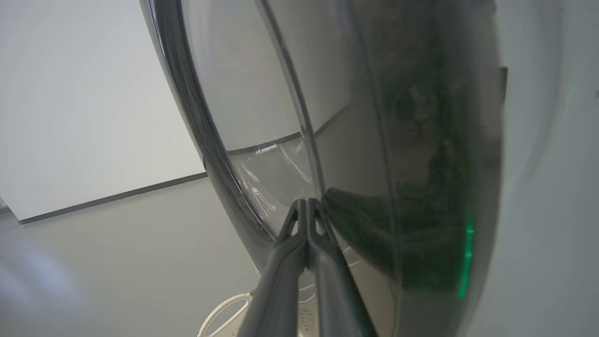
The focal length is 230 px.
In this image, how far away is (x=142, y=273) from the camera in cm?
77.4

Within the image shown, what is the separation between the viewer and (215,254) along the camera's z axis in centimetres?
77.1

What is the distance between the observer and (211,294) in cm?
62.0

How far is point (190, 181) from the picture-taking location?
1.424m

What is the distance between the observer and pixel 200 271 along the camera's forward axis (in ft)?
2.359

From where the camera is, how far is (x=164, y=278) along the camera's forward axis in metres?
0.729

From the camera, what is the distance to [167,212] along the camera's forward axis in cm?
113.4

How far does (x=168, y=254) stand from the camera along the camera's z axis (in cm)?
84.1

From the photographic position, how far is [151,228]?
1034mm
